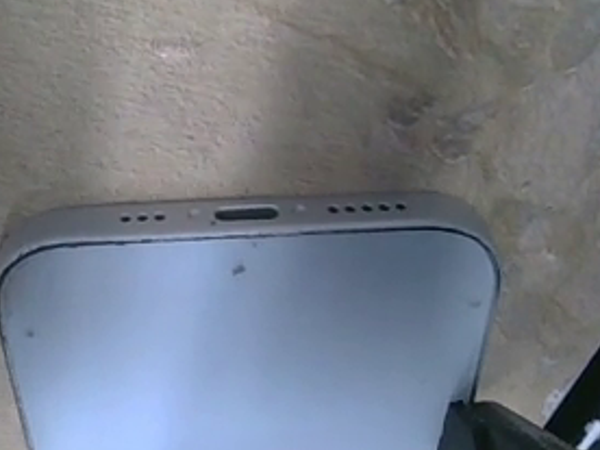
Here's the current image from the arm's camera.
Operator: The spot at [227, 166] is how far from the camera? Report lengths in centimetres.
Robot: 12.3
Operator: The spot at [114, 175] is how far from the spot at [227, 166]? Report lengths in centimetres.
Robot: 1.5
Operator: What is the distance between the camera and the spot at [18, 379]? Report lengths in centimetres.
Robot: 13.4
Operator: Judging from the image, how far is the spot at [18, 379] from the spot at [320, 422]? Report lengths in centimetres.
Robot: 4.7
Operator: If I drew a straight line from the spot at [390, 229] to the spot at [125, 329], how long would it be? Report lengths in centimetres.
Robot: 3.9
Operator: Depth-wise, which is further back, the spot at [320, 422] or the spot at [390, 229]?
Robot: spot at [320, 422]
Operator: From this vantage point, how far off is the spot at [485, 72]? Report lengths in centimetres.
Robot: 11.9
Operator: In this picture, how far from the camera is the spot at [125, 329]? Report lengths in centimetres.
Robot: 13.0
